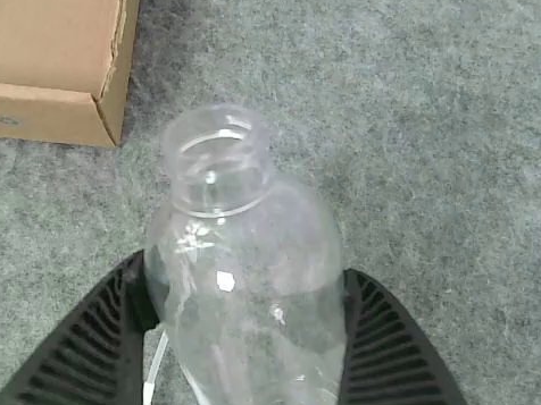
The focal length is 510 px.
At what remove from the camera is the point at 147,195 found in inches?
9.01

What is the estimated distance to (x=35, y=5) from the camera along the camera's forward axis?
0.242 meters

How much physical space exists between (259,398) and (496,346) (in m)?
0.146

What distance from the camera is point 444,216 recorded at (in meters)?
0.244

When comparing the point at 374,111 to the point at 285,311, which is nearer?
the point at 285,311

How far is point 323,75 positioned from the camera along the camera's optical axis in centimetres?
25.4

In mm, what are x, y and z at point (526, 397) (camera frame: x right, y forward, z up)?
(111, 229, -85)

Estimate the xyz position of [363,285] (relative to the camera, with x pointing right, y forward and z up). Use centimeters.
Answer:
(2.2, 12.3, -2.0)

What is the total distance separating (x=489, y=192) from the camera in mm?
250

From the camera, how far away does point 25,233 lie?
0.716ft

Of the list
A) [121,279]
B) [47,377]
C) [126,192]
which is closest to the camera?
[47,377]

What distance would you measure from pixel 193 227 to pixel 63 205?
122 mm

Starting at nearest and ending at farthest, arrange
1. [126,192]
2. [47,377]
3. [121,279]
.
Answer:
[47,377]
[121,279]
[126,192]

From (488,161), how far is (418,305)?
0.080 metres

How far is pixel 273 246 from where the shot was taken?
0.405 feet

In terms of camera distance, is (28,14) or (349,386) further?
(28,14)

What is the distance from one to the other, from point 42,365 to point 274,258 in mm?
55

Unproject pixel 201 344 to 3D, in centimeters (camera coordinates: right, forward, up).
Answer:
(-1.7, 12.6, -3.5)

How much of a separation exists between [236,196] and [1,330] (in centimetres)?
14.3

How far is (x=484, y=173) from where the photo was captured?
252mm

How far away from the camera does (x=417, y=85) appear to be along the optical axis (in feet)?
0.849

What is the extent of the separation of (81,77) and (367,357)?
19.5cm

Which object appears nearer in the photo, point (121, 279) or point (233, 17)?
point (121, 279)
